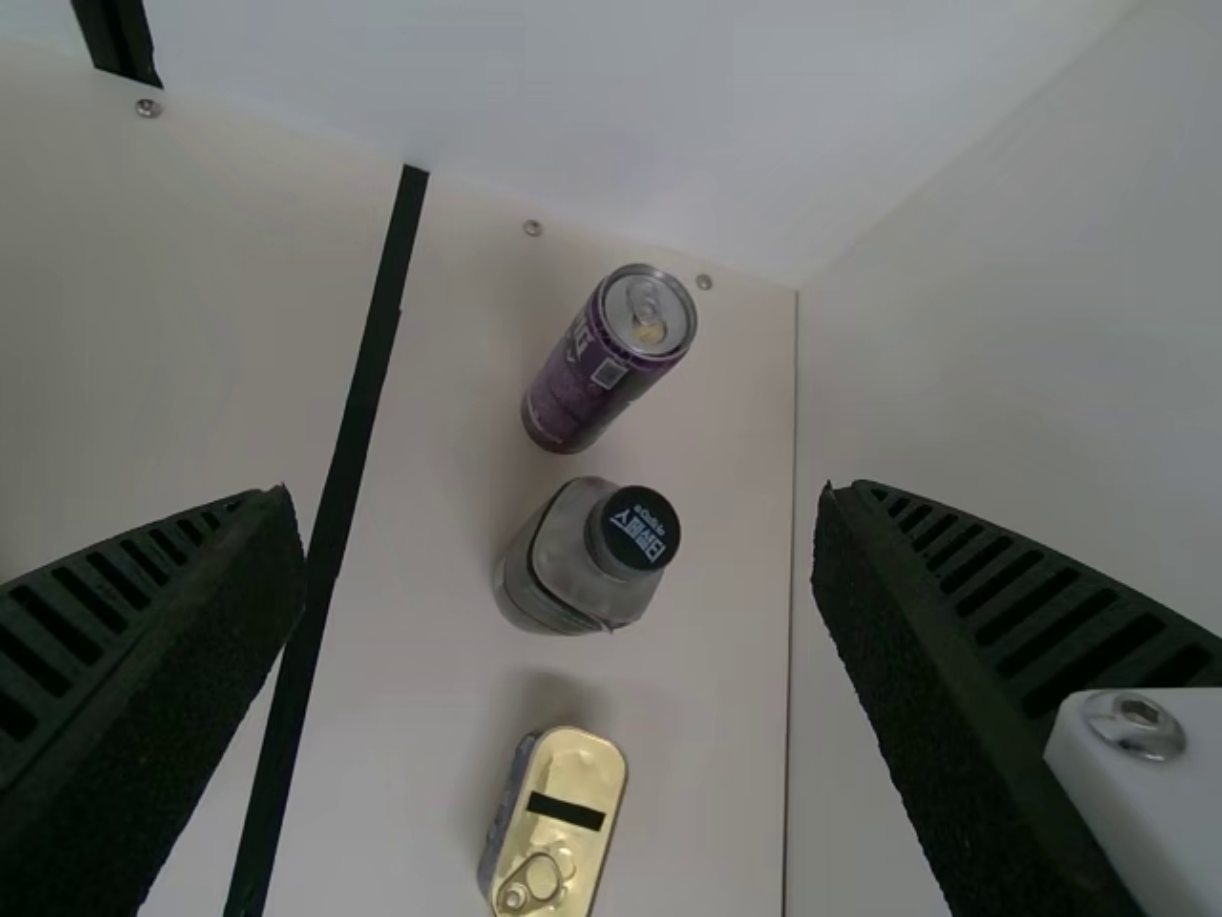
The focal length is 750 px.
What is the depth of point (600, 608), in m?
0.35
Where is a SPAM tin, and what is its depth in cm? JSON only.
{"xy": [552, 826], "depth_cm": 38.8}
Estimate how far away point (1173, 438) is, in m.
0.30
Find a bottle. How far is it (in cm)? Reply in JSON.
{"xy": [564, 562], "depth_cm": 34.4}
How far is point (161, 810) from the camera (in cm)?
7.5
